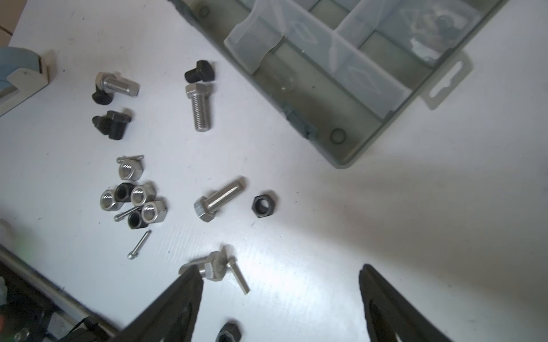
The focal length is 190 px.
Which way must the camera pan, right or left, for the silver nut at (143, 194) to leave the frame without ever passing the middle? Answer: right
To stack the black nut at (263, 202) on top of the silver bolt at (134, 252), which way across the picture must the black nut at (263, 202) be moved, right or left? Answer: left
